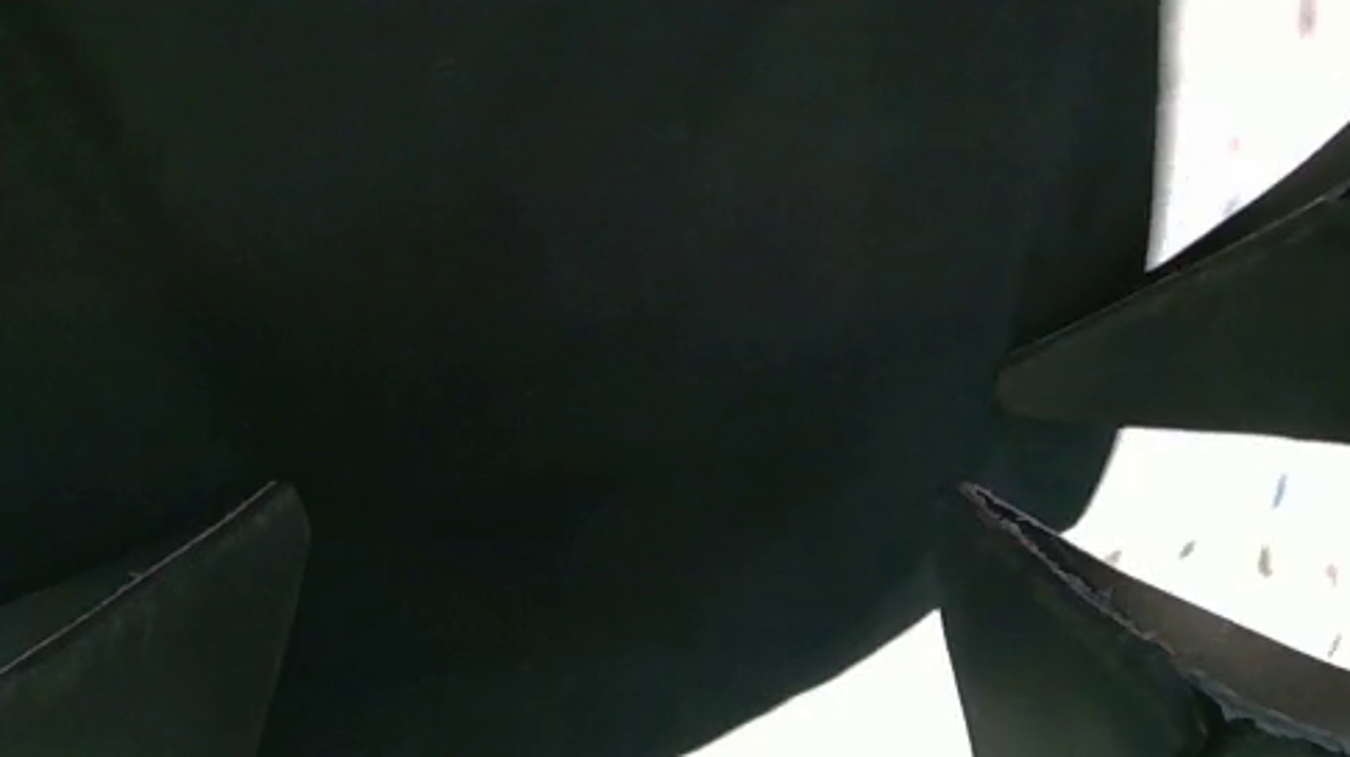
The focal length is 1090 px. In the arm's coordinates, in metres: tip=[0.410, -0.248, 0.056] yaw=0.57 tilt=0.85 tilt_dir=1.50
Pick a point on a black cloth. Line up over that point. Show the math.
Black cloth: at (516, 101)
Where the gripper would land: (505, 445)
Gap right in the picture ≈ 0.003 m
Gap up in the picture ≈ 0.054 m
Picture right, in the arm's axes = (cos(yaw), sin(yaw)) = (cos(0.57), sin(0.57)) = (0.842, 0.540)
Picture up, in the arm's axes = (-sin(yaw), cos(yaw)) = (-0.540, 0.842)
Move = gap right × picture right + gap up × picture up = 0.003 × (0.842, 0.540) + 0.054 × (-0.540, 0.842) = (-0.027, 0.047) m
Target = tip + move = (0.410, -0.248) + (-0.027, 0.047) = (0.383, -0.201) m
Length of the move = √((-0.027)² + 0.047²) = 0.054 m
Already lined up (within 0.02 m)? 0.054 ≥ 0.02, so no
